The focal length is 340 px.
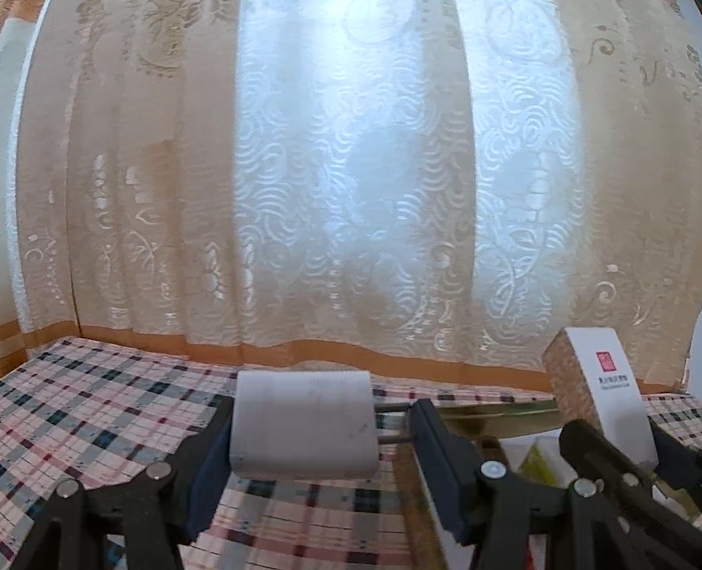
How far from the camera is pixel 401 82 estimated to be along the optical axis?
314 mm

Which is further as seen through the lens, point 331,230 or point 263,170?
point 331,230

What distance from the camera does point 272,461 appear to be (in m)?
0.088

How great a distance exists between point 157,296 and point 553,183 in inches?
20.29

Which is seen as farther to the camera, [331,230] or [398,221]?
[331,230]

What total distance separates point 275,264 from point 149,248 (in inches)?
7.07

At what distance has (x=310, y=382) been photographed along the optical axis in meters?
0.108

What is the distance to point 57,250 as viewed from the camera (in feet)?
1.222

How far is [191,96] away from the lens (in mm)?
309

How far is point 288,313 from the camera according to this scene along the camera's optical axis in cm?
40.3

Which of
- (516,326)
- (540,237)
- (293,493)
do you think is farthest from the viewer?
(516,326)

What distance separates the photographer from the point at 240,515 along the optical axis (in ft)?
0.618

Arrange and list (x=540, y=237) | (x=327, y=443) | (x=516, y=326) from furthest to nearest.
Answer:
(x=516, y=326) → (x=540, y=237) → (x=327, y=443)

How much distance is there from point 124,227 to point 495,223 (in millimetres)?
466

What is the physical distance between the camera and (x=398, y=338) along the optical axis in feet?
1.294

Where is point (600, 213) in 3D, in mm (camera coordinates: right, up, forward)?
(317, 99, 328)

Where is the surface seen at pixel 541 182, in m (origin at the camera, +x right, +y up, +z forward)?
(0.215, 0.120, 0.319)

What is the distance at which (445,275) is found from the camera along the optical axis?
359mm

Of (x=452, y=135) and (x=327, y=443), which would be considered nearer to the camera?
(x=327, y=443)

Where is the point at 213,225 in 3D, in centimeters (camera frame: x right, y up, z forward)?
(-15.5, 7.1, 35.4)

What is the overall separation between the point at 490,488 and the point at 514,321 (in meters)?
0.347

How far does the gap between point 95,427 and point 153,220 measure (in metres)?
0.263

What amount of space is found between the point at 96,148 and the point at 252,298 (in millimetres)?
322
